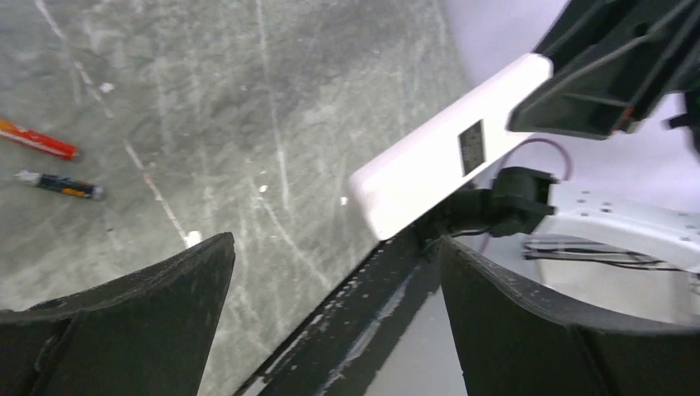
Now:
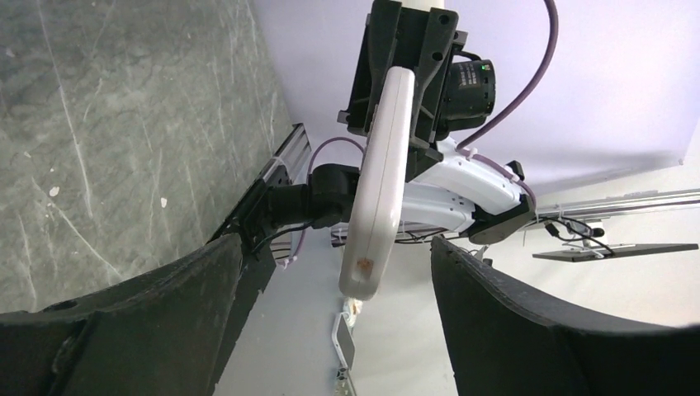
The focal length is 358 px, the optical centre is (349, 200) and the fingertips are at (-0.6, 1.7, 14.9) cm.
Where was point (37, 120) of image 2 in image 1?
[256, 135]
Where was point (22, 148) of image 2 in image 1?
[246, 156]
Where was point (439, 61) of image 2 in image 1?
[640, 37]
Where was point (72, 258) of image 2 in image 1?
[271, 241]
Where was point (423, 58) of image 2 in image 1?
[611, 36]
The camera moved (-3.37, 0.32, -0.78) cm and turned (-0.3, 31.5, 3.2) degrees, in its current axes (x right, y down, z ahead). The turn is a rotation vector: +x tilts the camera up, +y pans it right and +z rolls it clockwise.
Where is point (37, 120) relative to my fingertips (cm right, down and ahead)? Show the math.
Match in image 1: (256, 135)
Lens distortion: too large to triangulate
Estimated depth ~ 24.7 cm
Right of the camera ~ -21.8 cm
Down from the camera ~ -5.6 cm
Offset = (right, down, depth) - fingertips = (-21.8, -5.6, 24.7) - (-0.6, 1.7, 14.9) = (-21.2, -7.3, 9.8) cm
Between the fingers? no
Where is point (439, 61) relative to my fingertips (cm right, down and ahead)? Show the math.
Match in image 1: (640, 37)
Lens distortion: small
With the camera's turn undone = (640, 37) rotated by (0.3, -31.5, -3.2) degrees = (390, 62)
Shift in x = 390 - 439 = -49 px
Pixels from centre = 390 - 349 = 41 px
Depth = (focal length * move right - pixels from centre * move ahead) / shift = (358 * (-3.37) - 41 * (-0.78)) / (-49) = (-1206.46 - (-31.98)) / (-49) = -1174.48 / (-49) = 24.0 cm
Right of the camera = (x - centre x) * depth / focal length = (439 - 349) * 24.0 / 358 = 6.0 cm
Down from the camera = (y - centre y) * depth / focal length = (61 - 200) * 24.0 / 358 = -9.3 cm
Offset = (right, down, depth) - fingertips = (6.0, -9.3, 24.0) - (-0.6, 1.7, 14.9) = (6.6, -11.0, 9.1) cm
Between the fingers? no
